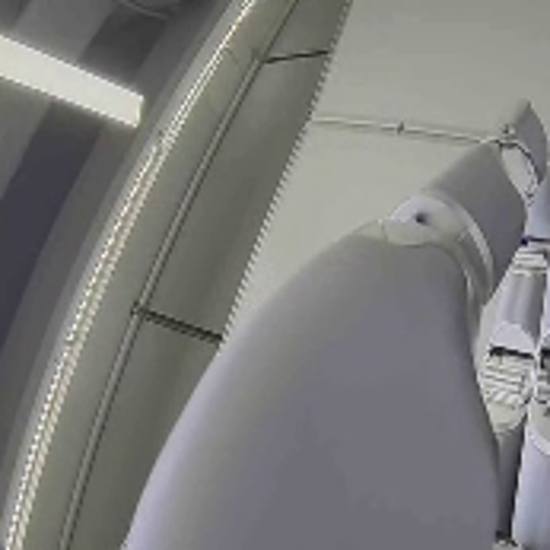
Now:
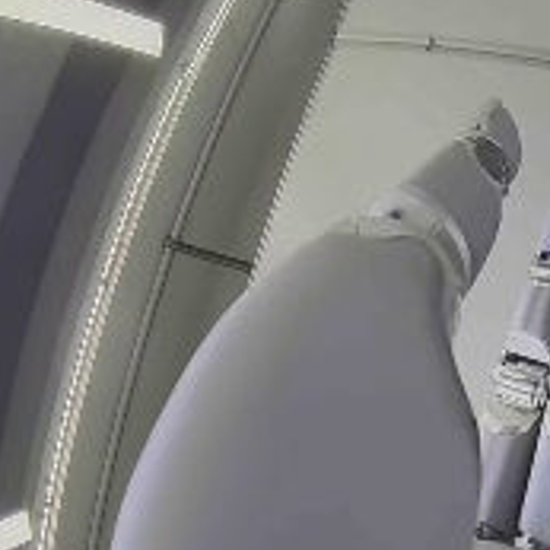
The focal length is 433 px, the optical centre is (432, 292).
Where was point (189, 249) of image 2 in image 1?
[156, 318]
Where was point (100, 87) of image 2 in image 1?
[73, 154]
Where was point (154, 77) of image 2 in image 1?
[129, 146]
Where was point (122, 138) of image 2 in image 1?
[96, 201]
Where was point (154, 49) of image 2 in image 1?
[130, 118]
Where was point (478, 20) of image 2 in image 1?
[445, 105]
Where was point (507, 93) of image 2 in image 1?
hidden
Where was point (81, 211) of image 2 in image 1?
[51, 271]
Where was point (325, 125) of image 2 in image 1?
[297, 202]
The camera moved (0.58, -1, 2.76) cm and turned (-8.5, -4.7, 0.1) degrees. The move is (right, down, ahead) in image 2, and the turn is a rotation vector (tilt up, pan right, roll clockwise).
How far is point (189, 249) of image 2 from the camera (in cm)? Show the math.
Match in image 1: (156, 318)
Lens distortion: too large to triangulate
Estimated depth: about 158.2 cm
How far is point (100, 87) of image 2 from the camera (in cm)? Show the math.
Match in image 1: (73, 154)
Lens distortion: too large to triangulate
Estimated depth: about 132.3 cm
